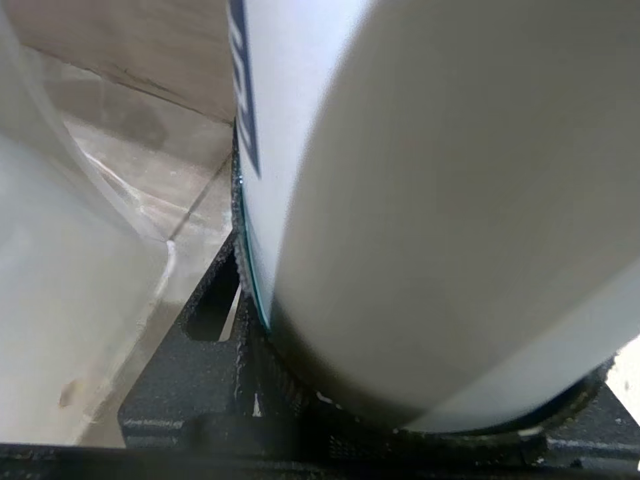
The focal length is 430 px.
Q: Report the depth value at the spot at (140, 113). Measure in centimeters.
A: Looks like 44.6 cm.
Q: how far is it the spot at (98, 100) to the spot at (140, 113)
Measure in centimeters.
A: Close to 4.8 cm.
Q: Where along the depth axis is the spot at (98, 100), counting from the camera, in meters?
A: I'd estimate 0.447 m.
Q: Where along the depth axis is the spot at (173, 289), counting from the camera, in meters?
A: The spot at (173, 289) sits about 0.355 m away.
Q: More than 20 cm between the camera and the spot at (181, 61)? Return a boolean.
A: true
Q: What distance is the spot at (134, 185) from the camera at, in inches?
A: Estimated at 15.9 in.
